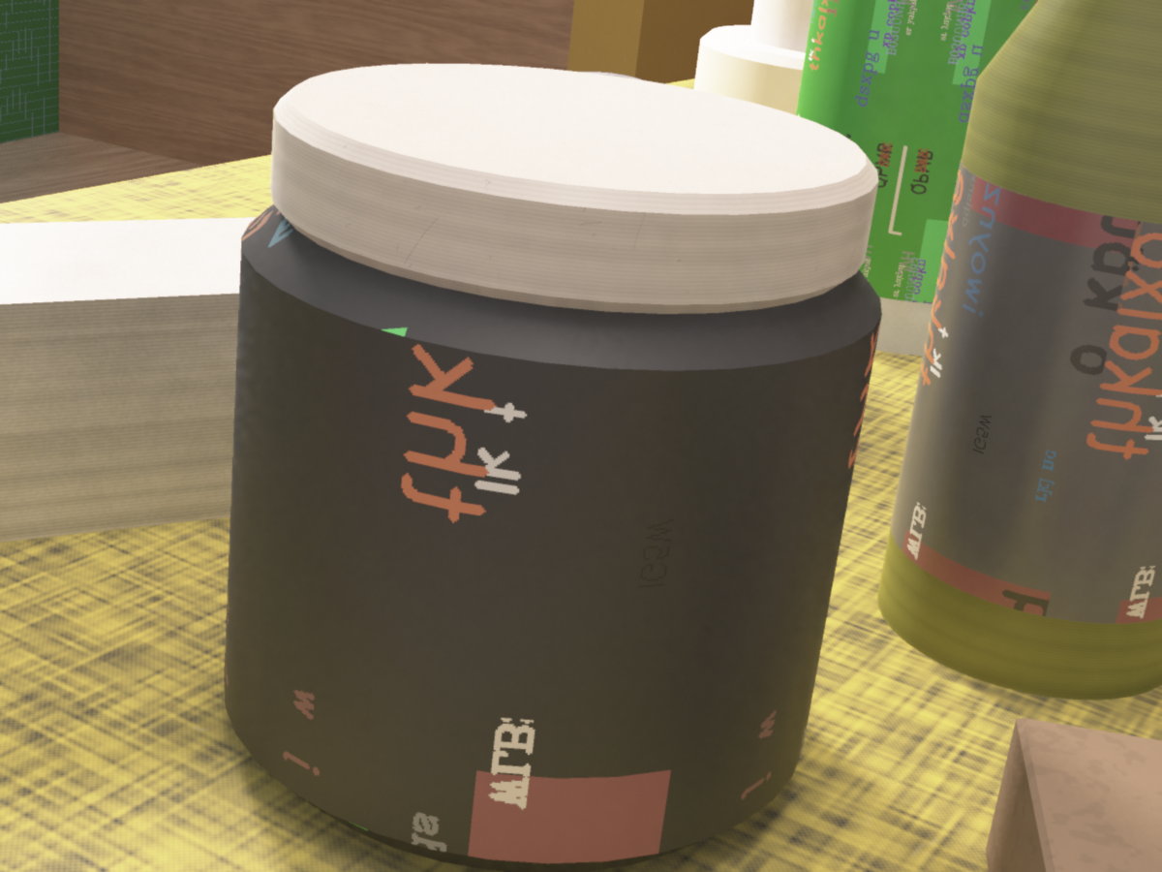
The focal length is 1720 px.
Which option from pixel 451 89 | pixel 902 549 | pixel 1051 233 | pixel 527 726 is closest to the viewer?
pixel 527 726

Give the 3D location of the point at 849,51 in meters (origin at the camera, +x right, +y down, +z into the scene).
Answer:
(0.071, -0.102, 0.454)

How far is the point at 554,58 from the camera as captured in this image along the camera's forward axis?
12.358ft

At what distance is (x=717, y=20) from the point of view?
2722 millimetres

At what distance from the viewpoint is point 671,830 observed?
23.1cm

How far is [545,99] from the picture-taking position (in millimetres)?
247

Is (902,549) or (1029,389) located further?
(902,549)

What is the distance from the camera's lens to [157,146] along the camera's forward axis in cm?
428.8

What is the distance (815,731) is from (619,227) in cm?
11.2

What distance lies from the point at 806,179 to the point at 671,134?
0.025m

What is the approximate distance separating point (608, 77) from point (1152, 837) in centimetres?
13.8

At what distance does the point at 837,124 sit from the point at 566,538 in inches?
11.00

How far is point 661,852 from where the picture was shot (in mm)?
231

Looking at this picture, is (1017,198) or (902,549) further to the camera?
(902,549)

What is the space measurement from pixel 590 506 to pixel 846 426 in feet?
0.136

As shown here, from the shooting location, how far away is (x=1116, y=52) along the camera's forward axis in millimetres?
266

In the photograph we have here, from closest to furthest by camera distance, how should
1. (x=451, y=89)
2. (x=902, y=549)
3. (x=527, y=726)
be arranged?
(x=527, y=726)
(x=451, y=89)
(x=902, y=549)

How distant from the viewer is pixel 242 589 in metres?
0.238

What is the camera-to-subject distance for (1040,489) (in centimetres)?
28.5

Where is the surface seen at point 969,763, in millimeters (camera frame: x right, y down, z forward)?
(62, 52, 273)

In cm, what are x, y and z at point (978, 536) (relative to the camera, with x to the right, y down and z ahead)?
(6.8, 1.7, 29.3)
